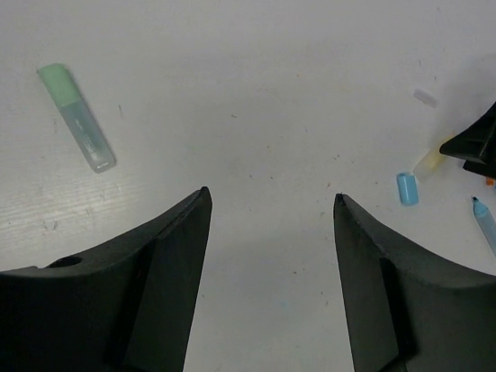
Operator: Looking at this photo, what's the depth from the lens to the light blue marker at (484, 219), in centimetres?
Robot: 52.6 centimetres
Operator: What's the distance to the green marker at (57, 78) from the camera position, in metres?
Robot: 0.354 metres
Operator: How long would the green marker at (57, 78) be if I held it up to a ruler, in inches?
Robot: 4.7 inches
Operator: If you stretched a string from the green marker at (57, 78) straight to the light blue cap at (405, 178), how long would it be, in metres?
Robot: 0.432 metres
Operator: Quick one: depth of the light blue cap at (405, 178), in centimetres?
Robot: 48.5 centimetres
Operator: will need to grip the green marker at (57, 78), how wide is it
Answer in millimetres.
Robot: 24 millimetres
